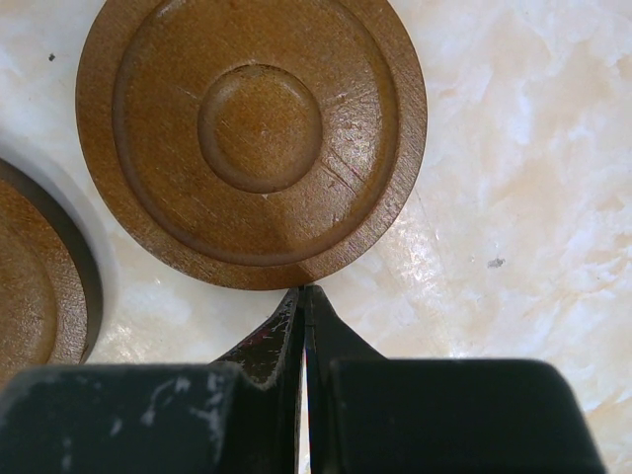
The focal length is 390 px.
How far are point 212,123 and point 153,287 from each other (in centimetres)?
6.5

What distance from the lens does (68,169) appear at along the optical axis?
129 mm

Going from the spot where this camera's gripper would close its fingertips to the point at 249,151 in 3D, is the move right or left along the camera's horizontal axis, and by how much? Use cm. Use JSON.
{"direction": "left", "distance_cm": 1.8}

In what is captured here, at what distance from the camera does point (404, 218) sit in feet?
0.485

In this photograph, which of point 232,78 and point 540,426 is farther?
point 232,78

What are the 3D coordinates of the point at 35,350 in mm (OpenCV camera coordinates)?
(-99, 39, 135)

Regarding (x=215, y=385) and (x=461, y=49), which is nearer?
(x=215, y=385)

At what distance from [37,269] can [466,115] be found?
15.7cm

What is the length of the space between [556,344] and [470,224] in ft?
0.247

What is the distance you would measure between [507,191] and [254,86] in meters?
0.102

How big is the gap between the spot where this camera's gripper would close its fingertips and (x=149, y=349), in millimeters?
65

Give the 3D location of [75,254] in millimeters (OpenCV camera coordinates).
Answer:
(-80, 5, 128)

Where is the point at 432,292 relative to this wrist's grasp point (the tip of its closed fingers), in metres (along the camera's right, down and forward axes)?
(0.051, 0.001, 0.009)

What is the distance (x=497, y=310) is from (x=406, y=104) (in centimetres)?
9.7

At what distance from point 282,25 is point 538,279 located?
0.462ft

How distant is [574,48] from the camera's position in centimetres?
13.7

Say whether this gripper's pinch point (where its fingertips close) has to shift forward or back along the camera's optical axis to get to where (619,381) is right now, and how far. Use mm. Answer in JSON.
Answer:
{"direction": "forward", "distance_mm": 36}

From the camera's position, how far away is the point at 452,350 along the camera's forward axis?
0.550 feet

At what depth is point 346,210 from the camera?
0.447 feet

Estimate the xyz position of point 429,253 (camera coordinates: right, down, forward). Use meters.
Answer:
(0.045, 0.005, 0.153)

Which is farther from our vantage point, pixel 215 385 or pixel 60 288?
pixel 60 288

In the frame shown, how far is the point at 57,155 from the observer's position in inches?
5.00

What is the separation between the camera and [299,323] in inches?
4.14

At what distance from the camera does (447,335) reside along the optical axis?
0.542 ft

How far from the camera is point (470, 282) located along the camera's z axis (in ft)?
0.523
